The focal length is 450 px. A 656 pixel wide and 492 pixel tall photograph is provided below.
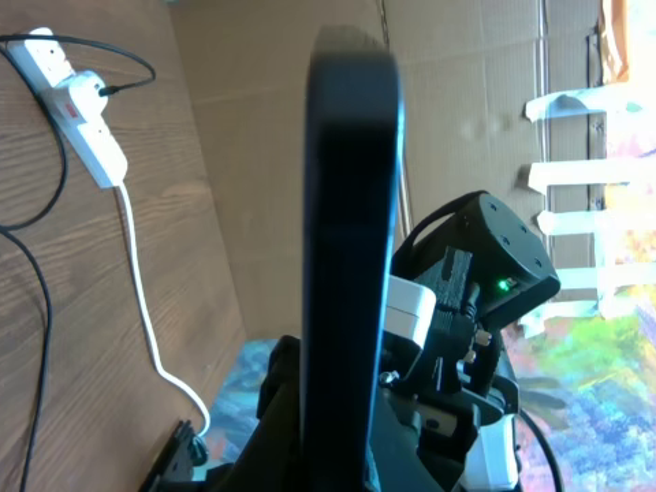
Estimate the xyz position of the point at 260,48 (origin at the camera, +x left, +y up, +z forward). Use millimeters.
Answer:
(147, 425, 949)

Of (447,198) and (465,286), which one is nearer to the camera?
(465,286)

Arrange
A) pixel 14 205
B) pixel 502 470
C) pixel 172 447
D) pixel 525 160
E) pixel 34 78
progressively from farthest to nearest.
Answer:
1. pixel 525 160
2. pixel 172 447
3. pixel 34 78
4. pixel 14 205
5. pixel 502 470

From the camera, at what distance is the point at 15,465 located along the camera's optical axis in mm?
418

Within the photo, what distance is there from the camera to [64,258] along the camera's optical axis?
524 mm

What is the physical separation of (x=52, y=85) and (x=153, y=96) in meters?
0.322

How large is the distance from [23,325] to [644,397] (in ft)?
4.353

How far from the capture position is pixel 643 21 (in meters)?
0.884

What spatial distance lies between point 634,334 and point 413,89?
0.787 m

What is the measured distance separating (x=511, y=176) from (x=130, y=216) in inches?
30.92

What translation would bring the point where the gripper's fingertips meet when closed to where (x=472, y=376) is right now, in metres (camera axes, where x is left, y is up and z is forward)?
(-0.098, -0.051, 0.197)

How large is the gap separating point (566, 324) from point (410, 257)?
38.92 inches

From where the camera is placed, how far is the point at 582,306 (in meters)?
1.070

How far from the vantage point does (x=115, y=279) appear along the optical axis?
0.621m

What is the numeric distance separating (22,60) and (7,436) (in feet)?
1.316

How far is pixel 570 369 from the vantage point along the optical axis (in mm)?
1117

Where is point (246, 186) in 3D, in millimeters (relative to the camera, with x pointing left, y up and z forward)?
(193, 140, 1043)

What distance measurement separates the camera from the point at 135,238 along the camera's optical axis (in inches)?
27.15

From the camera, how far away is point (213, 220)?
1030 millimetres

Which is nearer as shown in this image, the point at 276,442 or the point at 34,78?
the point at 276,442

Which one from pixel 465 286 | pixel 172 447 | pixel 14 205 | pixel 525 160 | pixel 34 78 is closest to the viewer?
pixel 465 286

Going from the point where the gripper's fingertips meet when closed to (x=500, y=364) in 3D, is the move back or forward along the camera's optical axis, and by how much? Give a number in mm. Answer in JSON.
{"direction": "forward", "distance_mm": 211}

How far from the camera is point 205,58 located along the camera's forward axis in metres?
0.962

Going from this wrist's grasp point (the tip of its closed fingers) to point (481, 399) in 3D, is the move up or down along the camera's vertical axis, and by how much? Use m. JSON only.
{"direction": "down", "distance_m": 0.064}

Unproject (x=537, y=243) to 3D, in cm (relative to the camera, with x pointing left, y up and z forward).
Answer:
(-12.7, 0.1, 27.3)

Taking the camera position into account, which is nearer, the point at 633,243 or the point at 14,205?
the point at 14,205

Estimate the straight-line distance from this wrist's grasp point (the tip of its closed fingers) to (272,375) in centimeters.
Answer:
13.7
